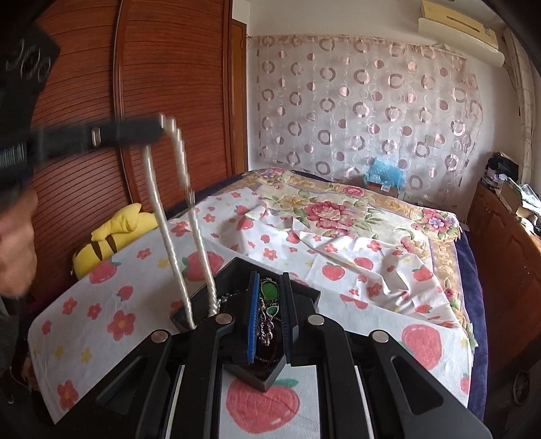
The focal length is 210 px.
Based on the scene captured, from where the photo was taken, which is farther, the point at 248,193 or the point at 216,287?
the point at 248,193

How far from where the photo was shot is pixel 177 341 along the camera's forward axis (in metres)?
0.07

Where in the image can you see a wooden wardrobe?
(169, 84)

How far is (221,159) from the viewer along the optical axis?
1280 millimetres

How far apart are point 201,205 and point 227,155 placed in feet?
1.74

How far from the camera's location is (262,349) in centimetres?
20.6

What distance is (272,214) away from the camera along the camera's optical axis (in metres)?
1.04

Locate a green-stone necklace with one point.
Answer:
[269,292]

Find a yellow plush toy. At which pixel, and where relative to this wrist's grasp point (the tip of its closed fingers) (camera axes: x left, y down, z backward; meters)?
(112, 232), offset (0.524, -0.019, -0.419)

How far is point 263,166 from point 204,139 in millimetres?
1295

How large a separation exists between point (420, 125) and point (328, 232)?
4.750ft

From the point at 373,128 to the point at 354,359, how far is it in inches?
78.46

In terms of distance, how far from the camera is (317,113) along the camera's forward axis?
5.719ft

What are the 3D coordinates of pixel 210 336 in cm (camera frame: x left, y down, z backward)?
(2.2, 4.1, -6.8)

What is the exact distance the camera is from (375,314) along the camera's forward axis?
257mm

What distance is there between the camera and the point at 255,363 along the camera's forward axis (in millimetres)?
202

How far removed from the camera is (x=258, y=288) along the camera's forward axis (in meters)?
0.11

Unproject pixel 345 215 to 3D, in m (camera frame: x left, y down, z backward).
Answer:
(-0.395, -0.062, -1.038)

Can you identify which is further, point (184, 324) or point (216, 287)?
point (216, 287)

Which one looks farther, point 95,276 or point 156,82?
point 156,82

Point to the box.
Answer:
(233,270)
